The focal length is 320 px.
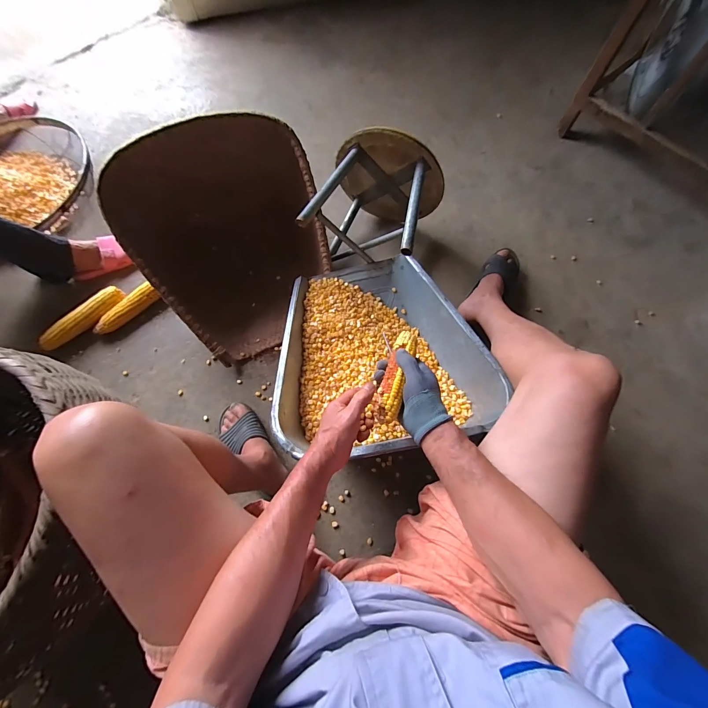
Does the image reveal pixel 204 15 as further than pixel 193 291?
Yes

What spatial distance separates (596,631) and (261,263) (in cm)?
97.2

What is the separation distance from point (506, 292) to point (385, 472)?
1.878 feet

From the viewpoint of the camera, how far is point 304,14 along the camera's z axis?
1.39 m

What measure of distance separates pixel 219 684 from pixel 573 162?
59.49 inches

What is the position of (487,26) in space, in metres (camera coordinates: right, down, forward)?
(0.606, -1.485, 1.448)

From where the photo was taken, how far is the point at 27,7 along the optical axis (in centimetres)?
142.4

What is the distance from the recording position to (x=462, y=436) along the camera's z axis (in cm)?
42.1

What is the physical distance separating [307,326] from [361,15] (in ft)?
5.01

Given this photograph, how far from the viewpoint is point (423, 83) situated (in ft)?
4.20

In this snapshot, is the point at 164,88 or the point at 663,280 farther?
the point at 164,88

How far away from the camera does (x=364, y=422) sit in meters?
0.49

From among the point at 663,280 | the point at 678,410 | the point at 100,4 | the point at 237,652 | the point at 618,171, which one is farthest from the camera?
the point at 100,4

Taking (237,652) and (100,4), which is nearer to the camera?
(237,652)

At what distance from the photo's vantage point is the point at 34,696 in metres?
0.68

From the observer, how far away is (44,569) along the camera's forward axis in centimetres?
39.9

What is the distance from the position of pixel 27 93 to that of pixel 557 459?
6.677 feet

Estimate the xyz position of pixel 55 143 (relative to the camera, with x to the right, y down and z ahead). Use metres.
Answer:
(-1.032, -0.726, 1.102)

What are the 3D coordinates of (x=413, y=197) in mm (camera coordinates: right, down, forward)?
(132, -349, 713)

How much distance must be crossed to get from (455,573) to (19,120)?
5.702ft

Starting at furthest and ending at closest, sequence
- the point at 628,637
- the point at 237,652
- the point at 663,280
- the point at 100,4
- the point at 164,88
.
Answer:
the point at 100,4
the point at 164,88
the point at 663,280
the point at 237,652
the point at 628,637

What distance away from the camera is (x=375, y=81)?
125.5 centimetres

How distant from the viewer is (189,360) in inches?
34.70
